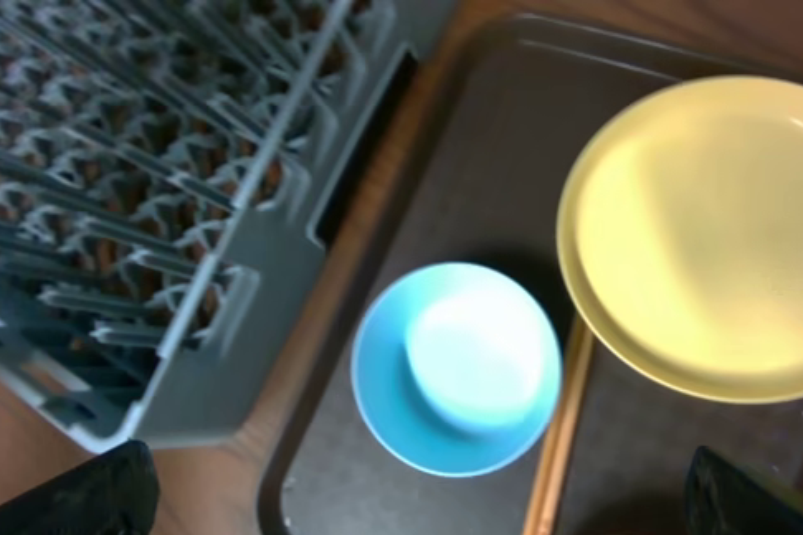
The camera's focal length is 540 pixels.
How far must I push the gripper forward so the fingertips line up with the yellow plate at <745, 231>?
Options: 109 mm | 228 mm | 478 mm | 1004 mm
228 mm
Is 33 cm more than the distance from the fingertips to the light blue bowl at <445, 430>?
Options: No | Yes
Yes
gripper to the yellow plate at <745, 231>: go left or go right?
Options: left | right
right
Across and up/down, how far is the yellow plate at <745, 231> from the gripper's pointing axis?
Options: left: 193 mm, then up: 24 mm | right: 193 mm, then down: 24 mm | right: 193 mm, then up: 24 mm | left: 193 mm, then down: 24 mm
right: 193 mm, then down: 24 mm
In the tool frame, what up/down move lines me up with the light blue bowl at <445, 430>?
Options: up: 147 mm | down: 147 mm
down: 147 mm
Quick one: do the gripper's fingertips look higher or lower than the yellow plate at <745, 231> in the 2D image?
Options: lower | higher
lower
